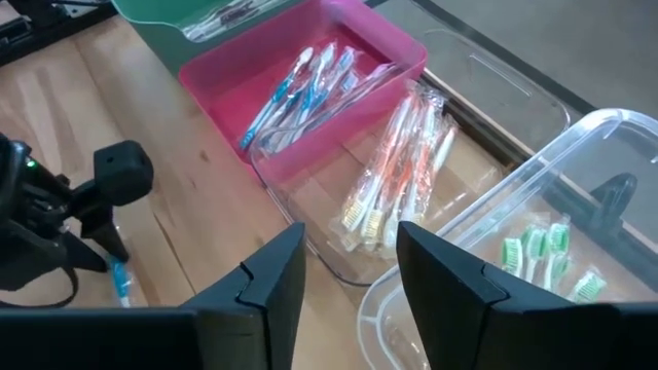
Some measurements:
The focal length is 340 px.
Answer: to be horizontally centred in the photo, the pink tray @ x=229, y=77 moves right.
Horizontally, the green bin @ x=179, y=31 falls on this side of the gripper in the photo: left
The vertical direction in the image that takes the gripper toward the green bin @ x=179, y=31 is up.
